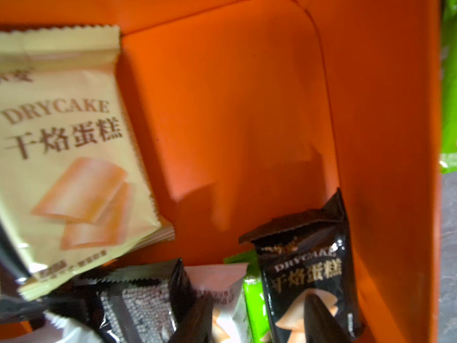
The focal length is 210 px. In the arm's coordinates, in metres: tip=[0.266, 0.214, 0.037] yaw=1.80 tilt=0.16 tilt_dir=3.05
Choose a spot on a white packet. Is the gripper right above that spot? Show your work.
White packet: at (217, 280)
Where the gripper would land: (255, 299)
Gap right in the picture: about -0.017 m
Gap up in the picture: about 0.009 m
Picture right, in the arm's axes = (cos(yaw), sin(yaw)) = (cos(1.80), sin(1.80)) = (-0.227, 0.974)
Picture up, in the arm's axes = (-sin(yaw), cos(yaw)) = (-0.974, -0.227)
Move = gap right * picture right + gap up * picture up = -0.017 * (-0.227, 0.974) + 0.009 * (-0.974, -0.227) = (-0.005, -0.019) m
Target = tip + move = (0.266, 0.214) + (-0.005, -0.019) = (0.261, 0.195) m
Length of the move = sqrt((-0.005)^2 + (-0.019)^2) = 0.01965 m
Lined up (within 0.02 m)? 0.01965 < 0.02, so yes
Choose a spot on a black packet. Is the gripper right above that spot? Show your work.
Black packet: at (302, 244)
Where the gripper would land: (255, 299)
Gap right in the picture: about 0.019 m
Gap up in the picture: about 0.028 m
Picture right, in the arm's axes = (cos(yaw), sin(yaw)) = (cos(1.80), sin(1.80)) = (-0.227, 0.974)
Picture up, in the arm's axes = (-sin(yaw), cos(yaw)) = (-0.974, -0.227)
Move = gap right * picture right + gap up * picture up = 0.019 * (-0.227, 0.974) + 0.028 * (-0.974, -0.227) = (-0.032, 0.012) m
Target = tip + move = (0.266, 0.214) + (-0.032, 0.012) = (0.234, 0.226) m
Length of the move = sqrt((-0.032)^2 + 0.012^2) = 0.034 m
Lined up (within 0.02 m)? 0.034 >= 0.02, so no
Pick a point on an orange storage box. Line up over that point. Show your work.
Orange storage box: at (283, 98)
Where the gripper would land: (255, 299)
Gap right in the picture: about 0.013 m
Gap up in the picture: about 0.083 m
Picture right, in the arm's axes = (cos(yaw), sin(yaw)) = (cos(1.80), sin(1.80)) = (-0.227, 0.974)
Picture up, in the arm's axes = (-sin(yaw), cos(yaw)) = (-0.974, -0.227)
Move = gap right * picture right + gap up * picture up = 0.013 * (-0.227, 0.974) + 0.083 * (-0.974, -0.227) = (-0.084, -0.006) m
Target = tip + move = (0.266, 0.214) + (-0.084, -0.006) = (0.182, 0.208) m
Length of the move = sqrt((-0.084)^2 + (-0.006)^2) = 0.084 m
Already lined up (within 0.02 m)? 0.084 >= 0.02, so no
